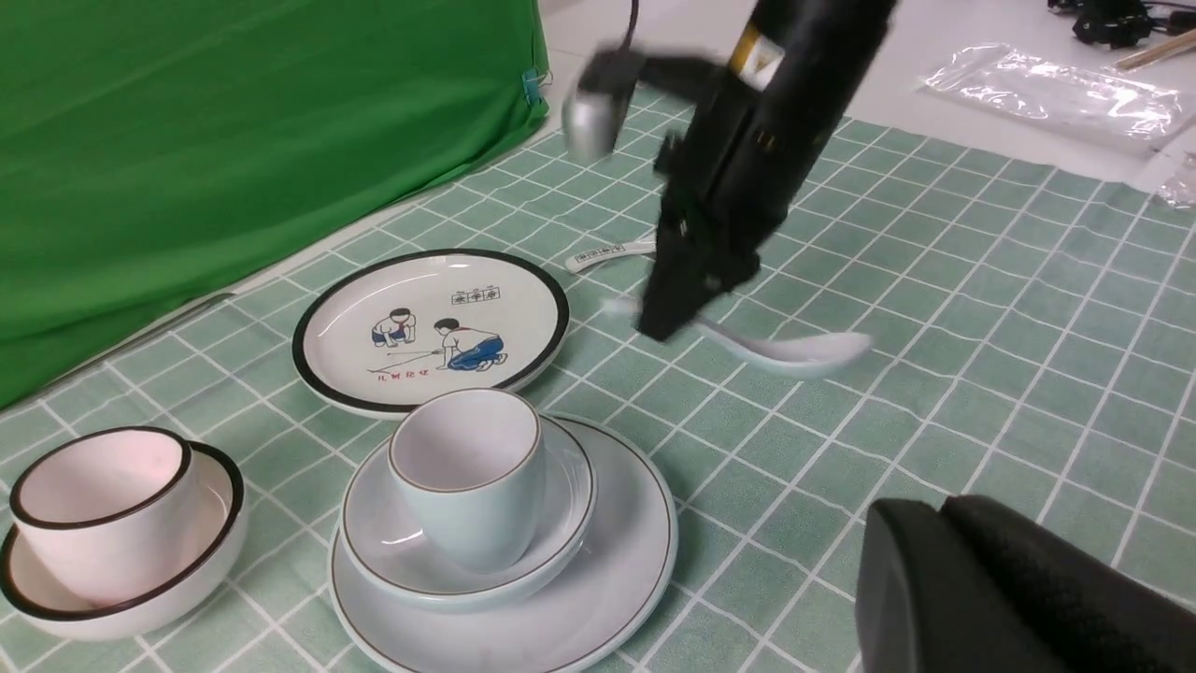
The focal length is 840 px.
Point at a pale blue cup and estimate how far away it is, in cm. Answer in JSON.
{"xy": [467, 442], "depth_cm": 42.2}
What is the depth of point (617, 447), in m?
0.49
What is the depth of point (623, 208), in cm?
75.4
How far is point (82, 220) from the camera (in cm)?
58.0
